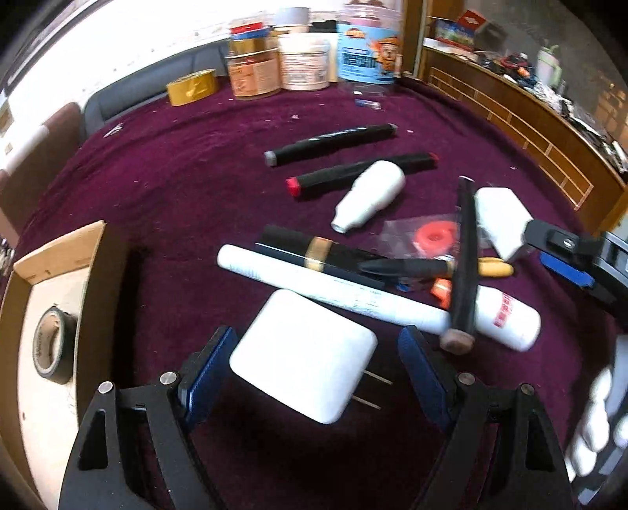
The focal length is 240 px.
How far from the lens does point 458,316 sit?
99 millimetres

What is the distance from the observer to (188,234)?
15.9cm

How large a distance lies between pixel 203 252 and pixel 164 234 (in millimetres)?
45

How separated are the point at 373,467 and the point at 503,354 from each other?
0.10m

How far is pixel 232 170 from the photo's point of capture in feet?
0.65

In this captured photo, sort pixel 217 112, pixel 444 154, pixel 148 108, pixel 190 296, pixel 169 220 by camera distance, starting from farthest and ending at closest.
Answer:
1. pixel 148 108
2. pixel 217 112
3. pixel 444 154
4. pixel 169 220
5. pixel 190 296

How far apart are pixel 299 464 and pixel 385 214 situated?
0.17 meters

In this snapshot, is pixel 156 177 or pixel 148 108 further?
pixel 148 108

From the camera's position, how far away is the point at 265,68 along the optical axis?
0.27 meters

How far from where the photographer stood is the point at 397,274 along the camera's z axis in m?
0.12

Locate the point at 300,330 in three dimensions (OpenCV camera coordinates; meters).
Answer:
(-0.006, 0.028, 0.098)

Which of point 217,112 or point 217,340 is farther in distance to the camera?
point 217,112

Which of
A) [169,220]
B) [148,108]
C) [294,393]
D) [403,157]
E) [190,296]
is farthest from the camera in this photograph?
[148,108]

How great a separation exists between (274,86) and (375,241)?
1.064 ft

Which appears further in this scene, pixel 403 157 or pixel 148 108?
pixel 148 108

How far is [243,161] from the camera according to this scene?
0.679ft

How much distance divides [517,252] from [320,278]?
0.15 m

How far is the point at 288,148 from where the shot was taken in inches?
7.65

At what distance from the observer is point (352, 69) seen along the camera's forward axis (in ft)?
0.92

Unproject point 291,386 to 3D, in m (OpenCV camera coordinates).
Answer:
(-0.009, 0.048, 0.086)

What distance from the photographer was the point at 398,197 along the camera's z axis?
6.97 inches

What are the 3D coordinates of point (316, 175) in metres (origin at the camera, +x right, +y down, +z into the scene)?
(0.001, -0.065, 0.168)

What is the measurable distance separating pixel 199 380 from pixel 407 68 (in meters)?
1.71
